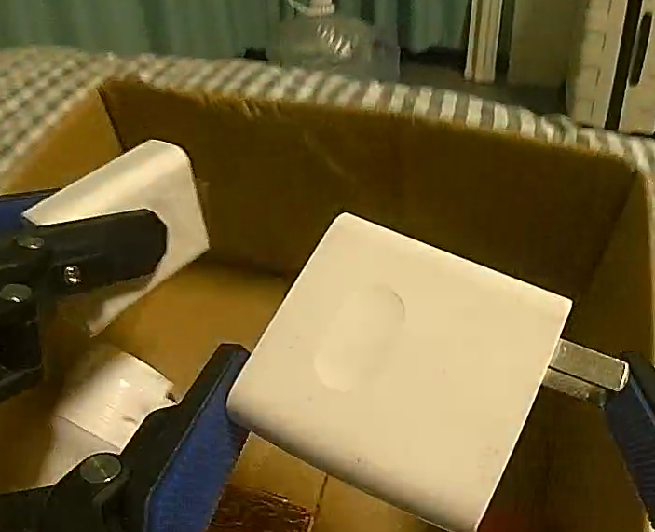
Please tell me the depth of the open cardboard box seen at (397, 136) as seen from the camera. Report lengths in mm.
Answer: 186 mm.
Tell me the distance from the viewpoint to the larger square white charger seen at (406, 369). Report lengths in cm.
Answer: 9.3 cm.
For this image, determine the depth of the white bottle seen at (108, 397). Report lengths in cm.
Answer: 20.6 cm.
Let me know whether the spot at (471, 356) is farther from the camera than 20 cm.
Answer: No.
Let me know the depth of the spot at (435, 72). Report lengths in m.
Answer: 1.987 m.
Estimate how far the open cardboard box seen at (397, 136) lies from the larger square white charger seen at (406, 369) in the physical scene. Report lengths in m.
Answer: 0.111 m.
